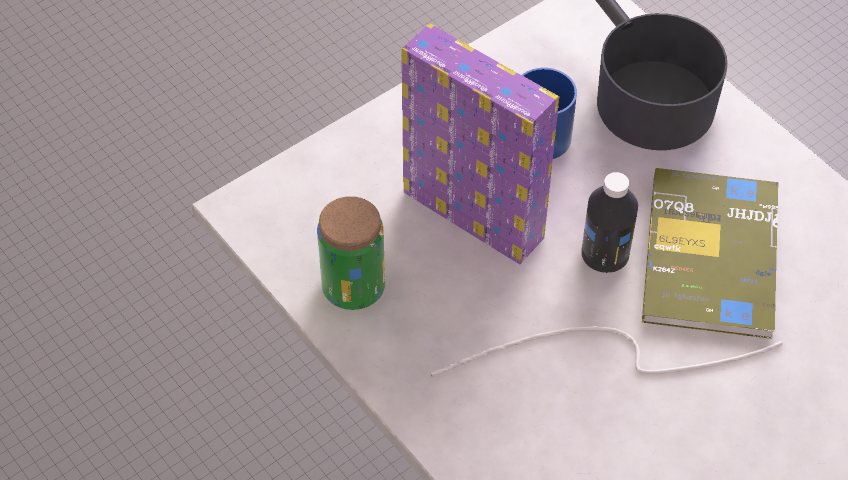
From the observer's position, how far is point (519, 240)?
2.02 m

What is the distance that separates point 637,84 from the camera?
2240mm

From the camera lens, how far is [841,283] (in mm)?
2043

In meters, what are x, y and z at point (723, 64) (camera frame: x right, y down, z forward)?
(0.406, -0.238, 2.154)

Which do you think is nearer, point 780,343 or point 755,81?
point 780,343

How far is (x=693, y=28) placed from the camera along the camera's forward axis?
2.19 metres

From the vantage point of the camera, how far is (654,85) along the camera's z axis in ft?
7.34

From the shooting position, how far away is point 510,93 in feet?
6.11

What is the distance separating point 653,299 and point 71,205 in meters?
1.38

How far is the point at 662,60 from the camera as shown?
226.3 cm

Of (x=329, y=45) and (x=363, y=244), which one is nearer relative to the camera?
(x=363, y=244)

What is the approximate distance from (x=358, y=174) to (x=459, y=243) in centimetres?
17.8

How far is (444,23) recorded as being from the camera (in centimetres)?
326.9

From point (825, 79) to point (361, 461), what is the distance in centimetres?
125.2

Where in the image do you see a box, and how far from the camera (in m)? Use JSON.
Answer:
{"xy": [477, 142], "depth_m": 1.932}

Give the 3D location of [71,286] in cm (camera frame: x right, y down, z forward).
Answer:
(-63.8, 8.4, 287.8)

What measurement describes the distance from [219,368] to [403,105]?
0.94 meters

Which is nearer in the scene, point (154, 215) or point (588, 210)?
point (588, 210)
